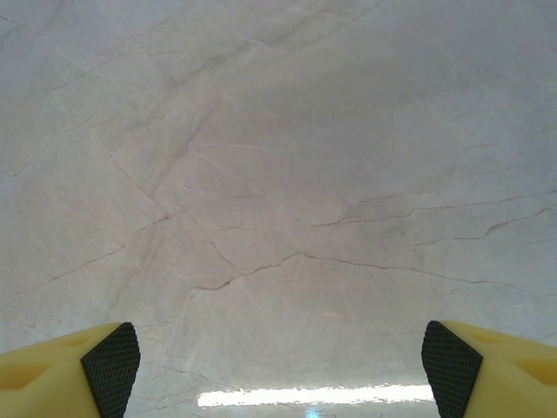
| the marble ahead of fingertips along the gripper's axis | 0.11 m |
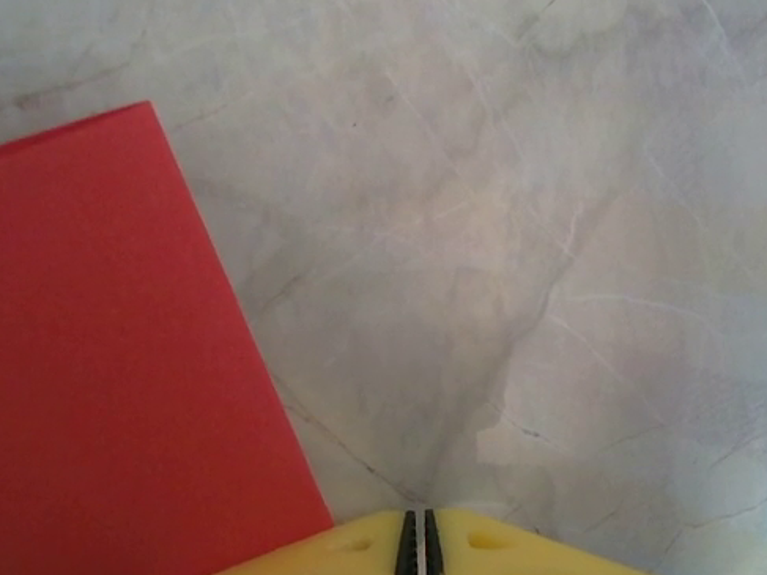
| the marble at (559,199) ahead of fingertips along the gripper's axis | 0.03 m |
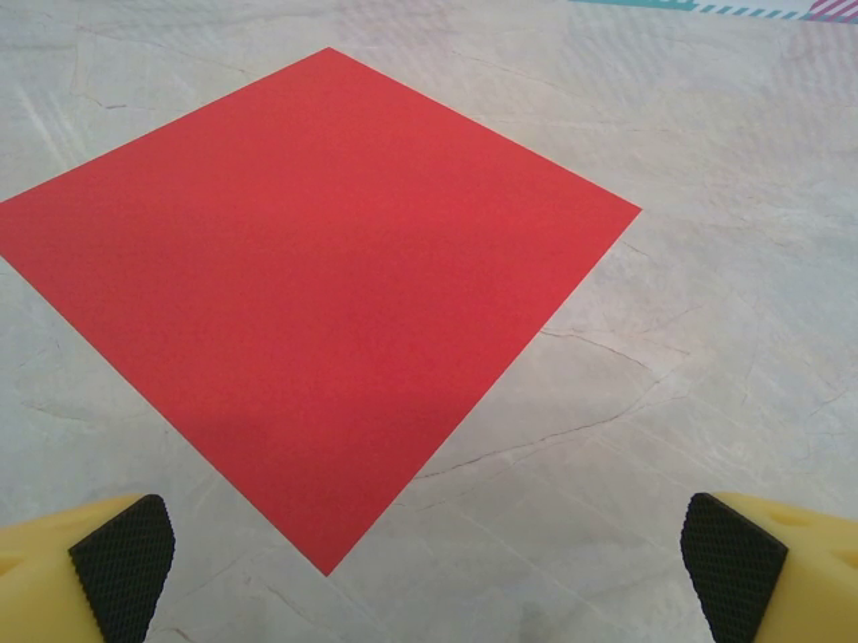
| the marble ahead of fingertips along the gripper's axis | 0.09 m |
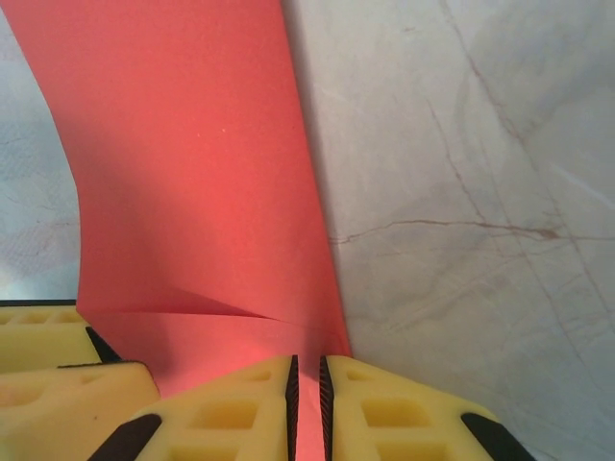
| the paper at (171,98) ahead of fingertips along the gripper's axis | 0.03 m |
